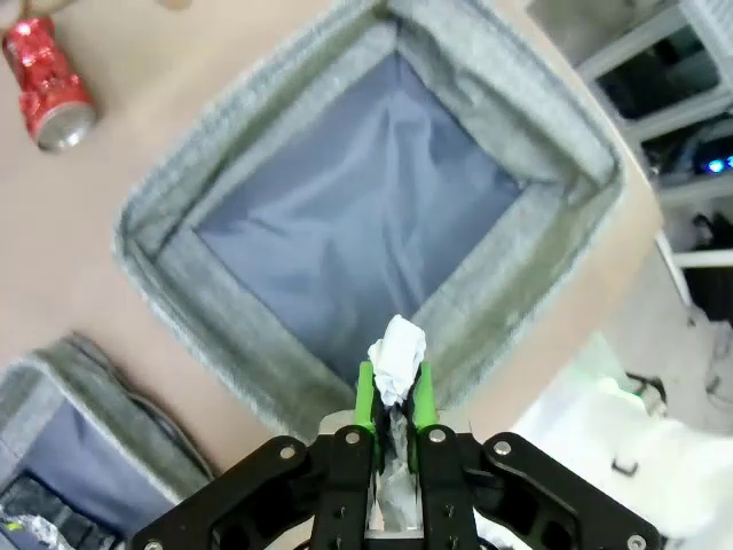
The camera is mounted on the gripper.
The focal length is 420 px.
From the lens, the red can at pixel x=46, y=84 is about 8.2 inches away.
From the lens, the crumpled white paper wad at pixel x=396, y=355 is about 5.1 inches away.
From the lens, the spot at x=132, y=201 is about 8.0 inches away.
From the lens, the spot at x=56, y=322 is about 9.9 inches away.
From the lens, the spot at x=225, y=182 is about 10.5 inches away.
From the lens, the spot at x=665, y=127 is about 42.2 inches away.
